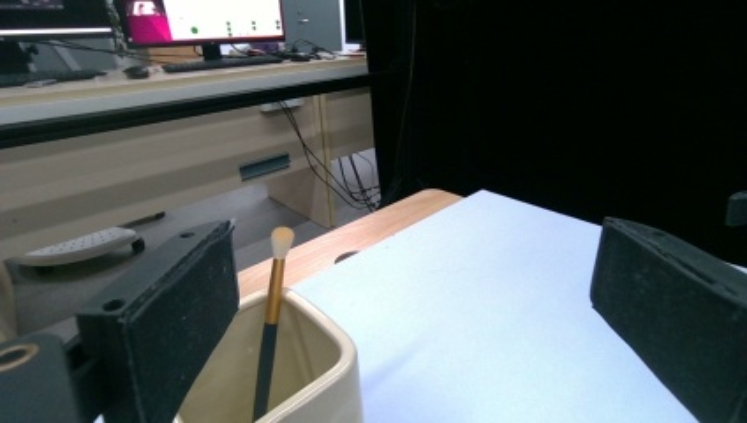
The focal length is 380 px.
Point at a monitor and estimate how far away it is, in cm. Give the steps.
Pixel: (210, 23)
Opposite edges: (122, 29), (284, 29)
Span in pixels = 284 - 122 = 162 px
Physical span ~ 59.6 cm
Depth = focal length * physical span / span in pixels = 380 * 59.6 / 162 = 139.8 cm
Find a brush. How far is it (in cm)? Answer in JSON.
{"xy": [284, 233], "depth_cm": 20.6}
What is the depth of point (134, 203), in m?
1.22
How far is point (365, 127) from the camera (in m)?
1.74
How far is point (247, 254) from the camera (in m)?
1.63
